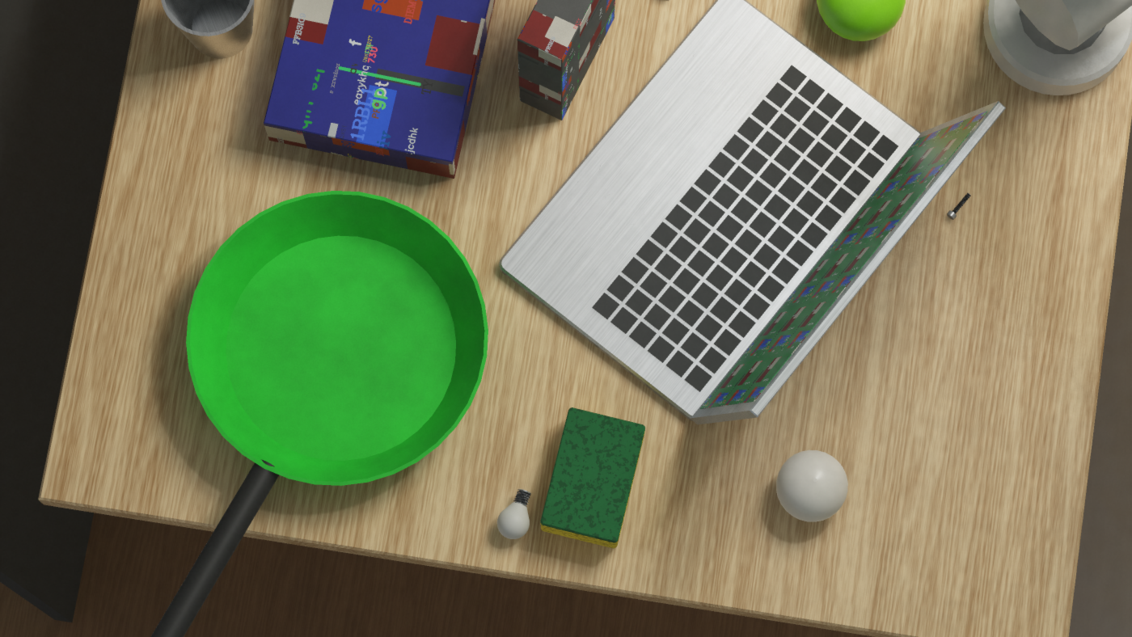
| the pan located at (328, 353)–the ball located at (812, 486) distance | 0.40 metres |
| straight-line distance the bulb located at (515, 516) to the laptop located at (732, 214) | 0.31 metres |
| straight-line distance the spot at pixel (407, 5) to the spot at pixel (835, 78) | 0.36 metres |
